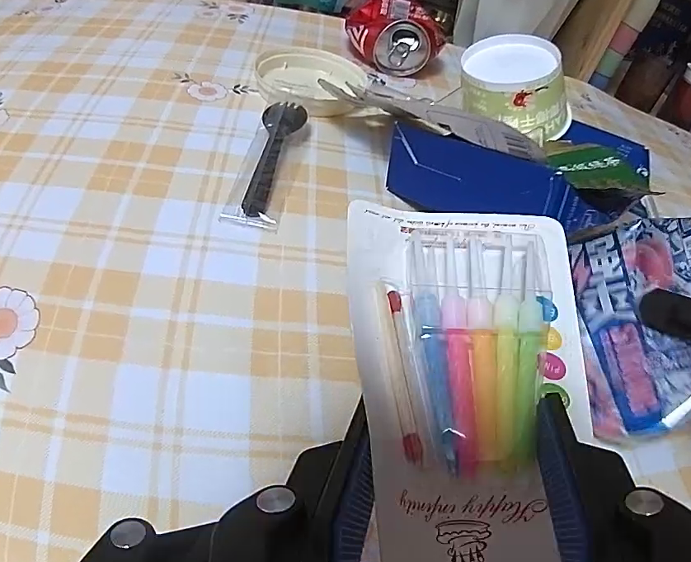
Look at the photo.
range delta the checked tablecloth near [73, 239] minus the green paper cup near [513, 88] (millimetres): -68
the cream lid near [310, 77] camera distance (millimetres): 388
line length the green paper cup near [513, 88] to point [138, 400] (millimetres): 279
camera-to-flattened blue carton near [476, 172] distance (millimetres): 261
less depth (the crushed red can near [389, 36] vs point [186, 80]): point [186, 80]
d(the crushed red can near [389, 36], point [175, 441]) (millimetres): 369
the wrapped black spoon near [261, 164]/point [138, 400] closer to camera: point [138, 400]
